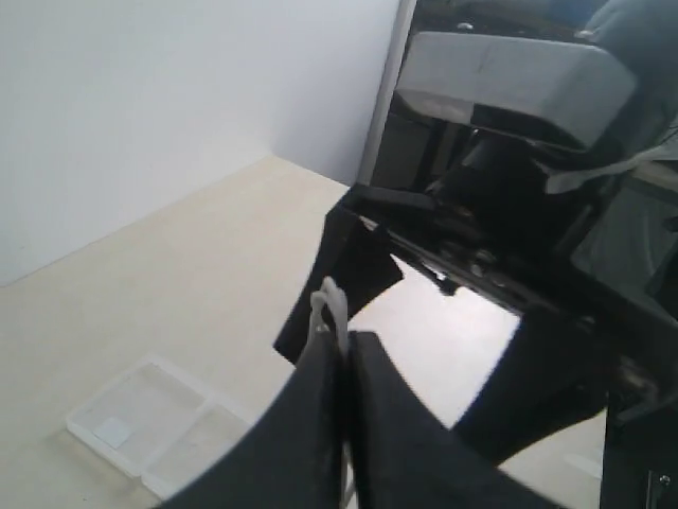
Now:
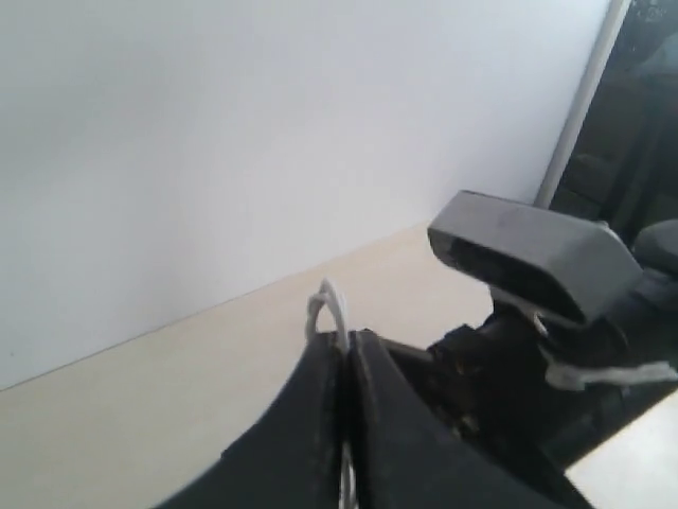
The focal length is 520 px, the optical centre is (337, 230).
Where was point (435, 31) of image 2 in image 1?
out of view
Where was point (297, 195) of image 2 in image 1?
[106, 139]
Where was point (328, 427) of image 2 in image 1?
on the gripper
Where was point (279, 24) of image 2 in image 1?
out of view
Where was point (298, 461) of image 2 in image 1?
on the gripper
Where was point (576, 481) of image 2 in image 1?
[411, 376]
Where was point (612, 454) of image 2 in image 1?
[440, 346]
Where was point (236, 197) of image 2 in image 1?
[26, 147]
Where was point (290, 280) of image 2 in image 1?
[117, 234]
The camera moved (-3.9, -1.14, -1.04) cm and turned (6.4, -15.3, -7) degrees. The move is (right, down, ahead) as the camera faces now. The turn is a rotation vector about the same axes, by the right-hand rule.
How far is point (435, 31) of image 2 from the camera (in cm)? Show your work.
In image 1: out of view, so can't triangulate
Depth ≈ 81.9 cm
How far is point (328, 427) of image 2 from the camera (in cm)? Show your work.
In image 1: it moves with the camera, so can't triangulate
Depth ≈ 8.0 cm
